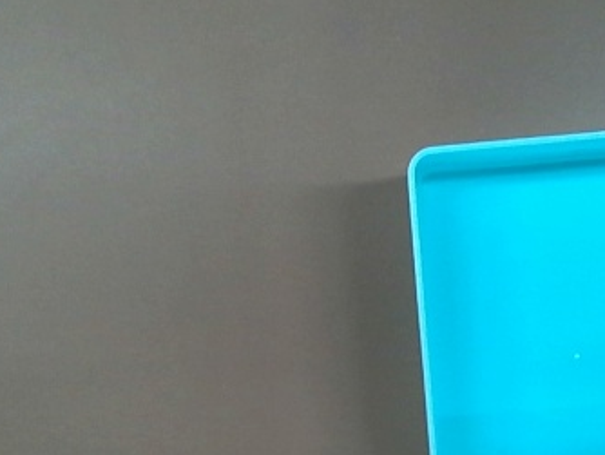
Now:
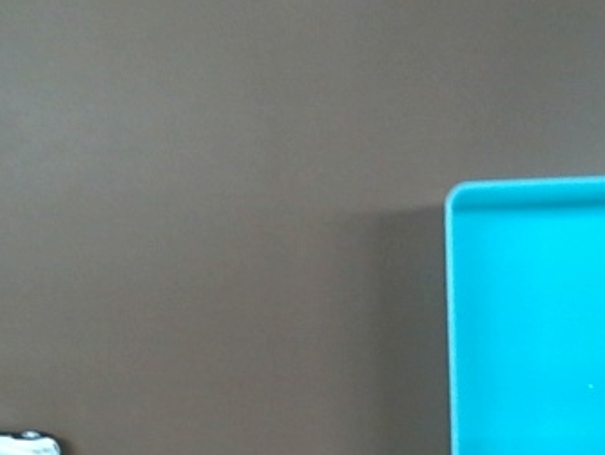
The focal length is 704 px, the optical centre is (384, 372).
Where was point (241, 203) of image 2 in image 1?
[204, 180]
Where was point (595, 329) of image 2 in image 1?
[577, 296]
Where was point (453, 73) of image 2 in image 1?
[417, 32]
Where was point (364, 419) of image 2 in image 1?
[342, 398]
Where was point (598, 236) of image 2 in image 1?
[577, 199]
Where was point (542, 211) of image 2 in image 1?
[516, 174]
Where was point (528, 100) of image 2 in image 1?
[496, 58]
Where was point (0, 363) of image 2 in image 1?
out of view
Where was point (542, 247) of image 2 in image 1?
[518, 212]
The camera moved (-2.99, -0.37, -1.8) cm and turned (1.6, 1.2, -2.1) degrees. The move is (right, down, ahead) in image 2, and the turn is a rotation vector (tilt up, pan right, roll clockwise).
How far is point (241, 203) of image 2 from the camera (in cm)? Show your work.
Match in image 1: (204, 180)
Lens distortion: small
Corrected for the turn = (204, 180) rotated by (-1.6, -1.2, 2.1) degrees = (196, 193)
Shift in x = 196 - 241 = -45 px
Pixels from centre = 196 - 384 = -188 px
Depth = (focal length * move right - pixels from centre * move ahead) / shift = (704 * (-2.99) - (-188) * (-1.8)) / (-45) = (-2104.96 - 338.4) / (-45) = -2443.36 / (-45) = 54.3 cm
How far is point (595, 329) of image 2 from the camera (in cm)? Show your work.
Match in image 1: (577, 296)
Lens distortion: small
Corrected for the turn = (577, 296) rotated by (-1.6, -1.2, 2.1) degrees = (563, 323)
Shift in x = 563 - 595 = -32 px
Pixels from centre = 563 - 384 = 179 px
Depth = (focal length * move right - pixels from centre * move ahead) / shift = (704 * (-2.99) - 179 * (-1.8)) / (-32) = (-2104.96 - (-322.2)) / (-32) = -1782.76 / (-32) = 55.7 cm
